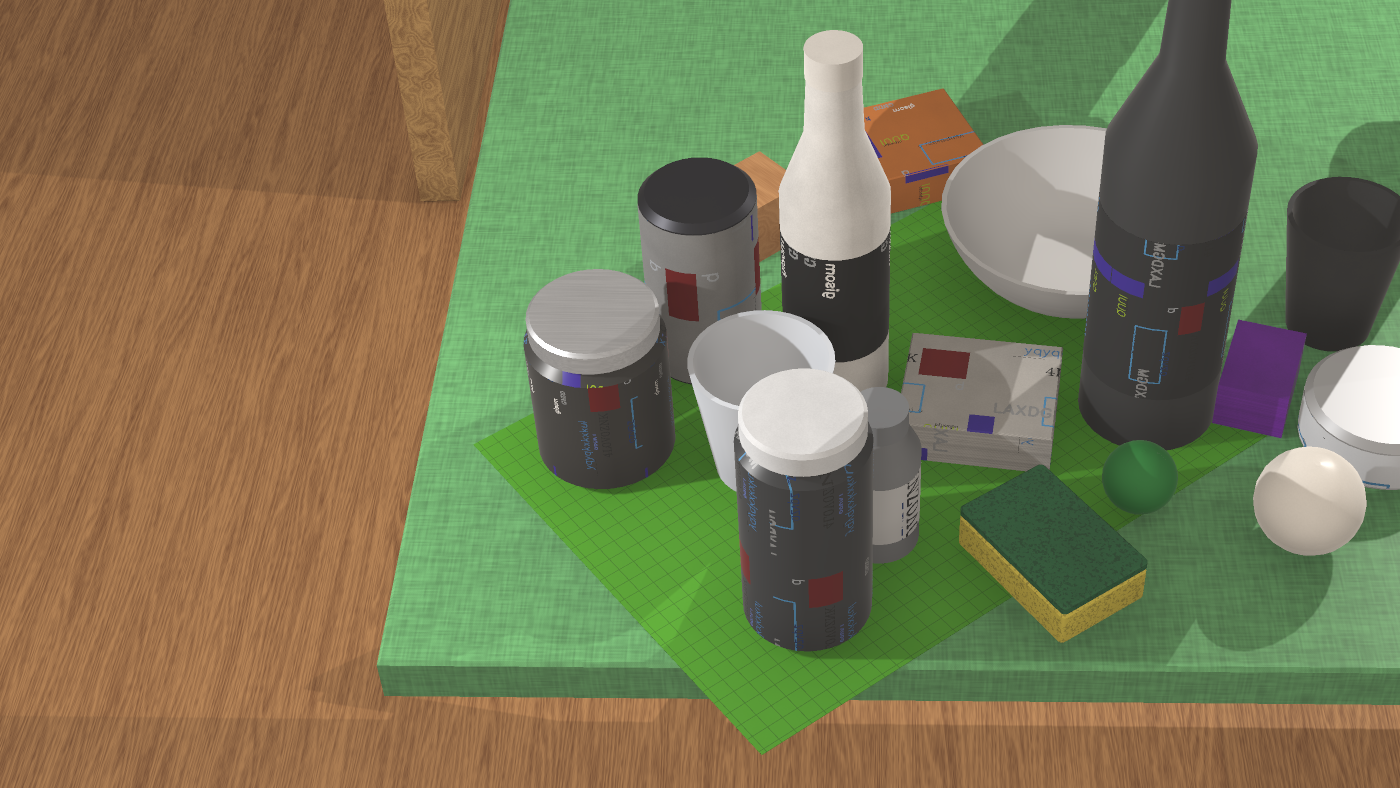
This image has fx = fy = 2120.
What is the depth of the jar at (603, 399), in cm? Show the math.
Physical size: about 12.1 cm
Edges: (584, 270), (617, 487)
Size in the image = sqrt((617 - 584)^2 + (487 - 270)^2) = 219 px
Depth = focal length * physical size / size in the image = 2120 * 12.1 / 219 = 117.1 cm
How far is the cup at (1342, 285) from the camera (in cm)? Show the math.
Physical size: about 9.8 cm
Edges: (1341, 349), (1344, 177)
Size in the image = sqrt((1344 - 1341)^2 + (349 - 177)^2) = 172 px
Depth = focal length * physical size / size in the image = 2120 * 9.8 / 172 = 120.8 cm
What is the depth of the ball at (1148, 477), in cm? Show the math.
Physical size: about 3.9 cm
Edges: (1102, 477), (1177, 477)
Size in the image = 1177 - 1102 = 75 px
Depth = focal length * physical size / size in the image = 2120 * 3.9 / 75 = 110.2 cm
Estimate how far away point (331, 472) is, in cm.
214.7
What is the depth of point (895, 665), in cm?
107.8
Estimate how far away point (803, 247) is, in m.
1.13
